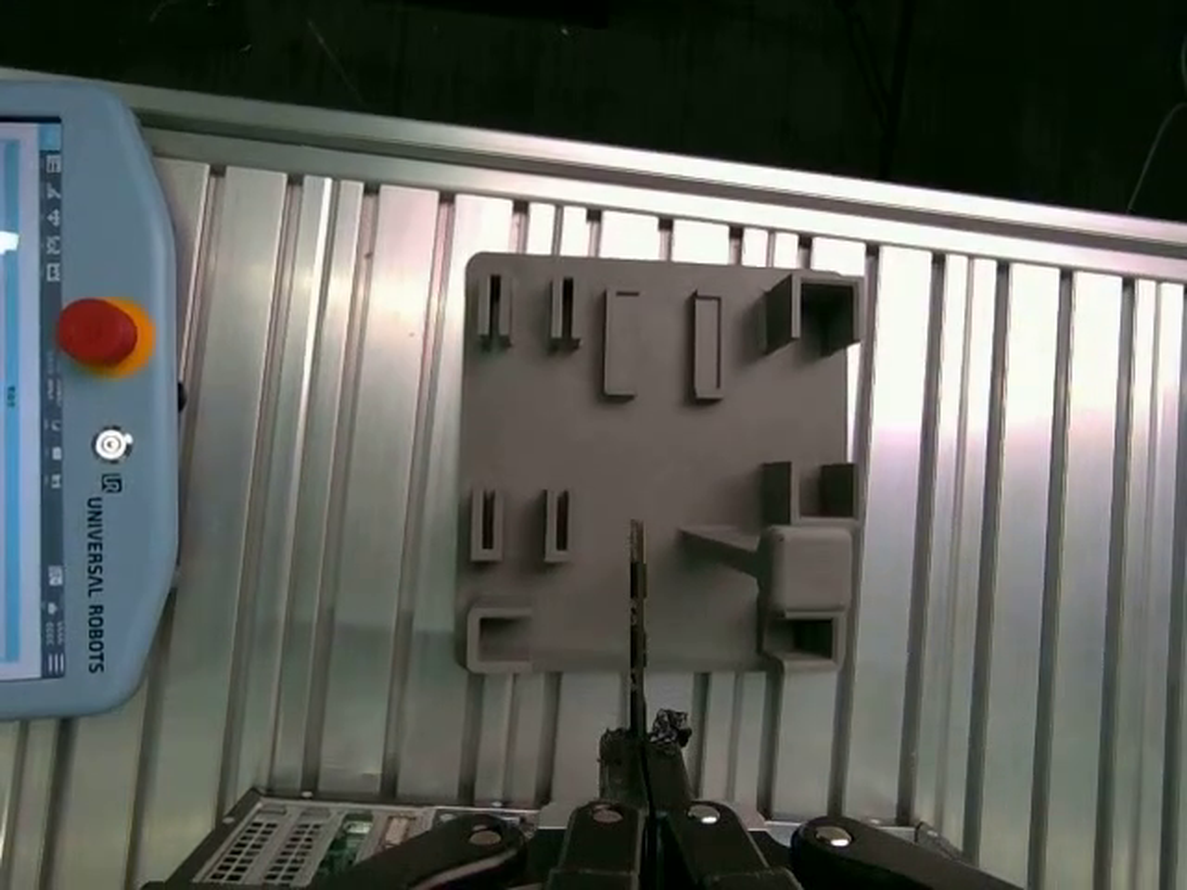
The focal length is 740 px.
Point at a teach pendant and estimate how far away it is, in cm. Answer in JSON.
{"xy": [75, 410], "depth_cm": 33.2}
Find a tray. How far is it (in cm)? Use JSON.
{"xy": [650, 466], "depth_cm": 38.5}
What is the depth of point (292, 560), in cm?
37.2
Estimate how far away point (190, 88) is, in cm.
116.6
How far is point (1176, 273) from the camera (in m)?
0.43
